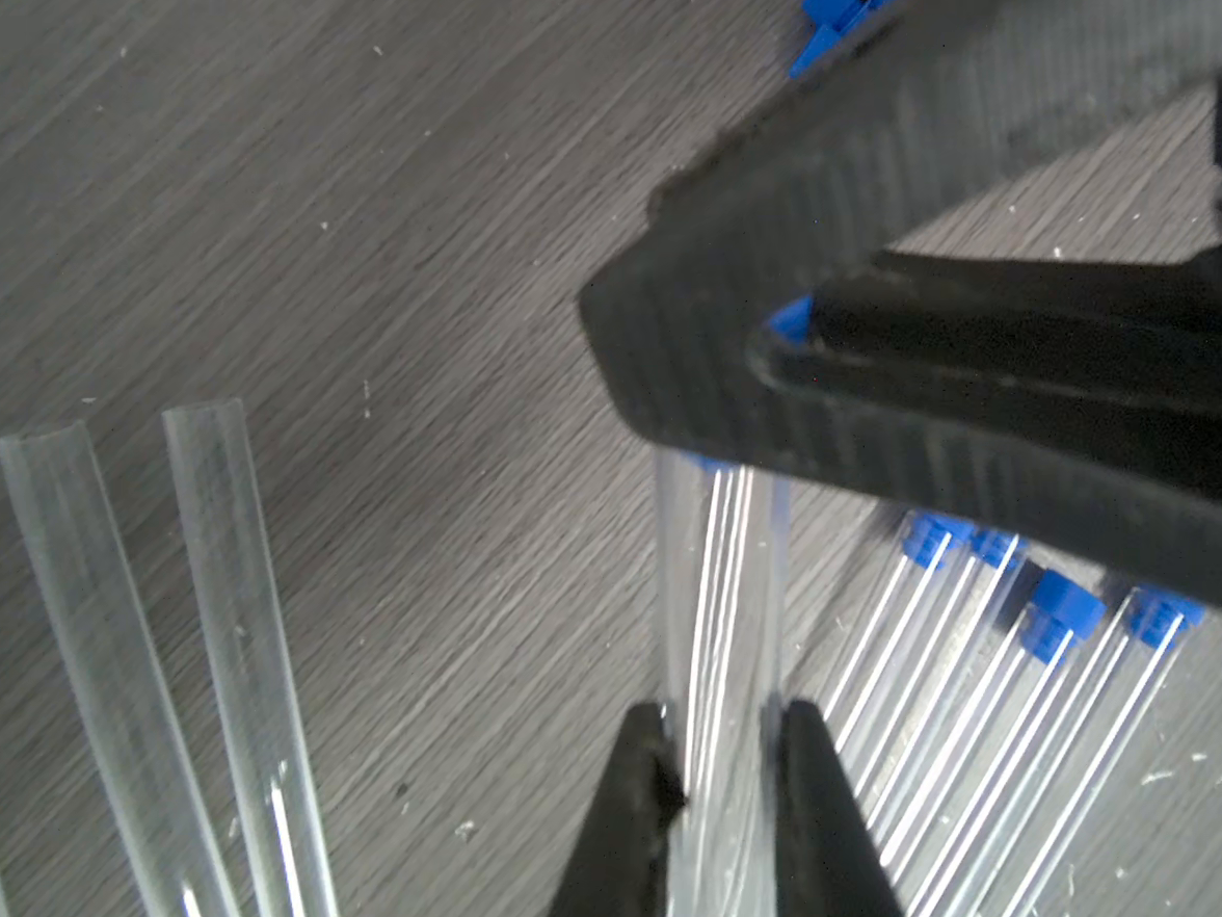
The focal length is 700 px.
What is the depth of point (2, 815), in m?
0.159
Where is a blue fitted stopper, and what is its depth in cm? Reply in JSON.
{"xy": [1061, 609], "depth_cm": 17.9}
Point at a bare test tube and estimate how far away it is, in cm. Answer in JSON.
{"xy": [63, 514], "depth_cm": 16.4}
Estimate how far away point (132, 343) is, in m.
0.170
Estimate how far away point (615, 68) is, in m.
0.187
